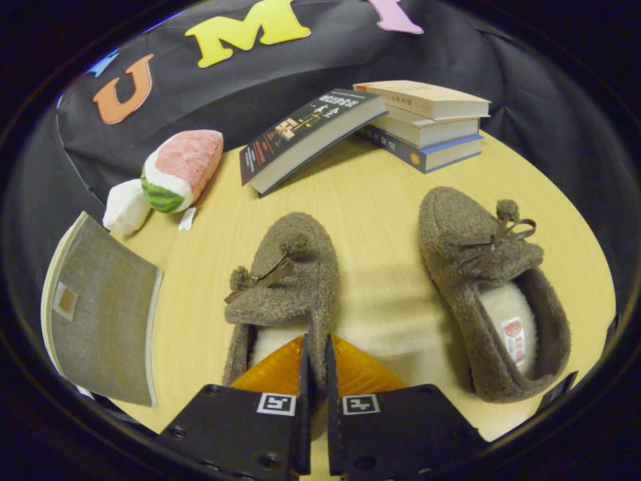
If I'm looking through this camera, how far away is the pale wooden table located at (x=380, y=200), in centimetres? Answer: 26.5 centimetres
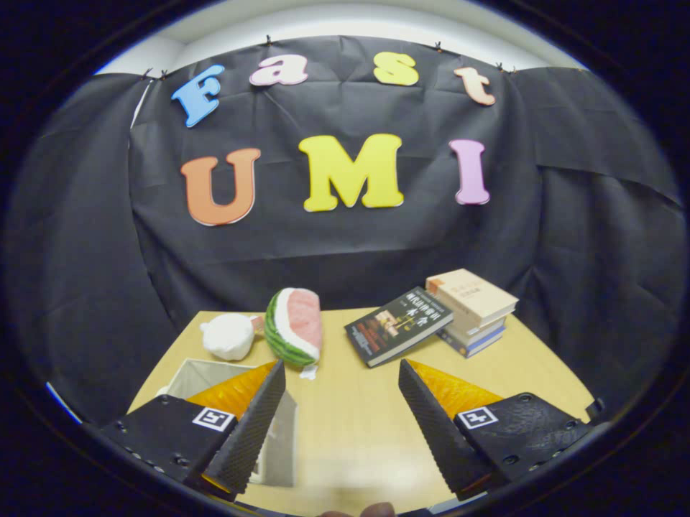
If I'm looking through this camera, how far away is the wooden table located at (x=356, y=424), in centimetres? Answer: 33.7 centimetres
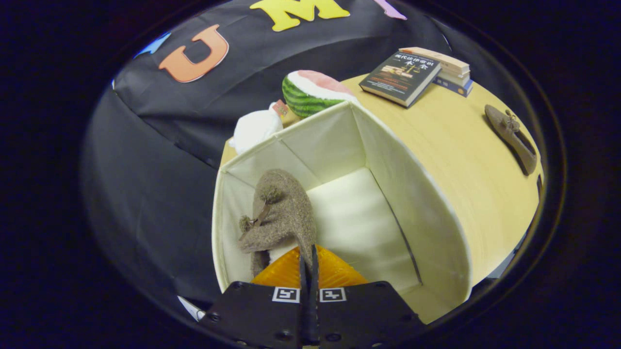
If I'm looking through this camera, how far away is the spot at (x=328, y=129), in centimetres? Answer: 18.9 centimetres
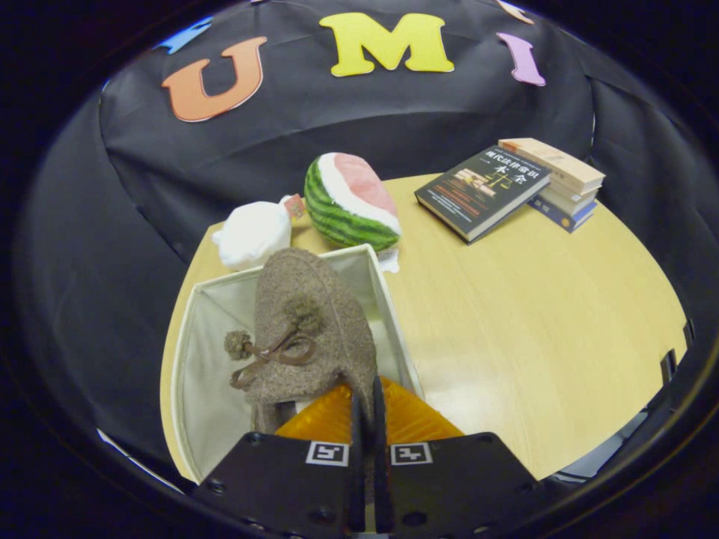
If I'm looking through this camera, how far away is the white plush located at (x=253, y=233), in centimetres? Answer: 37.1 centimetres
